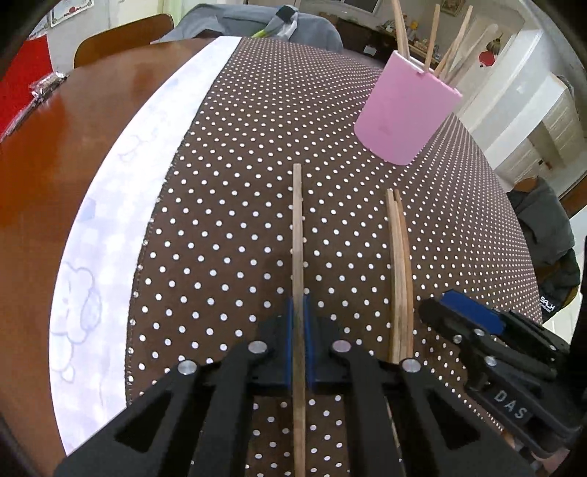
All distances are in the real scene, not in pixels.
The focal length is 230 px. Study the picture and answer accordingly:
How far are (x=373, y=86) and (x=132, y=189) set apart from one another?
1.341 ft

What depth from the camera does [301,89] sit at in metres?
0.247

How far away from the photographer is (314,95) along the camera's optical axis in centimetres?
24.6

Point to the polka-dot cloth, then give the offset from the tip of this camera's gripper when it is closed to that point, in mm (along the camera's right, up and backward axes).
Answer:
[239,184], offset (-41, 79, -27)

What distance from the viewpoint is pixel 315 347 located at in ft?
0.266

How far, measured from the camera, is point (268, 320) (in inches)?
3.91

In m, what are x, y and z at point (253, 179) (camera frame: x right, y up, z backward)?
(-0.031, 0.049, -0.162)

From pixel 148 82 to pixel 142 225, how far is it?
0.818ft

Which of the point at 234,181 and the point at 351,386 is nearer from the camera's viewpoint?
the point at 351,386

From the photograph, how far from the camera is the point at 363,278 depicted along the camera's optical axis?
0.492 feet

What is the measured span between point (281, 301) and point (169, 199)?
104 millimetres

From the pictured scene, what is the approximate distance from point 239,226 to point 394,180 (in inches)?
6.20

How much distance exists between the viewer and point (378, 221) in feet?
0.574

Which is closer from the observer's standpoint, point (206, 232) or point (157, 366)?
point (157, 366)

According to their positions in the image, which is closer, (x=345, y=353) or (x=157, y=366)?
(x=345, y=353)

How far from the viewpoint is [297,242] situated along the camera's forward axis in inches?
5.66

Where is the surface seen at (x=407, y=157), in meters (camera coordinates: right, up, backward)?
(0.121, 0.095, -0.210)

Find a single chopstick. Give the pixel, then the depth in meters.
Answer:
(297,235), 0.146 meters

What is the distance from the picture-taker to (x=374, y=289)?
0.487 feet
